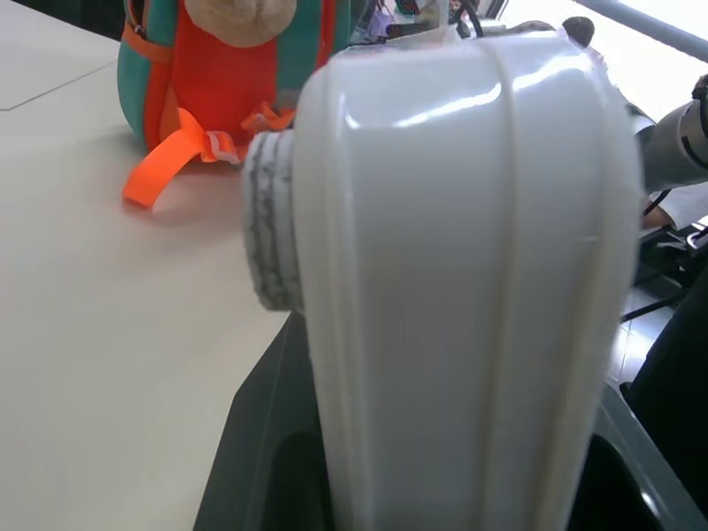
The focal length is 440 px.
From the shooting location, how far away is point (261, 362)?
7.1cm

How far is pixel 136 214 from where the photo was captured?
0.314m

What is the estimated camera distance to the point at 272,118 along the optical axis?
0.379 meters

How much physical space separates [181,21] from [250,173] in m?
0.307

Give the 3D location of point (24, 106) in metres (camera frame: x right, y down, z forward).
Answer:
(-0.274, -0.134, 0.358)

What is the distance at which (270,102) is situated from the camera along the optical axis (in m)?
0.374

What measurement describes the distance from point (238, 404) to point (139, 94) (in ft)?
1.132

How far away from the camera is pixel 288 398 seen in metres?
0.062

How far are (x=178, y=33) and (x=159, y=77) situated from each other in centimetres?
3.8

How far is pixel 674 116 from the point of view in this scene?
0.349m

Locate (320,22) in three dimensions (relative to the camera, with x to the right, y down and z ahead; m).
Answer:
(-0.026, -0.193, 0.342)

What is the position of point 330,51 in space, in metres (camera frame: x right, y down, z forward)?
(-0.020, -0.179, 0.360)

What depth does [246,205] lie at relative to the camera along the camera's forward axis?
61mm

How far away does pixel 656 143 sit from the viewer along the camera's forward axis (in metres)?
0.359

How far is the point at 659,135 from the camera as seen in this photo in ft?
1.165

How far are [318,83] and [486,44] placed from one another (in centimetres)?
2.4
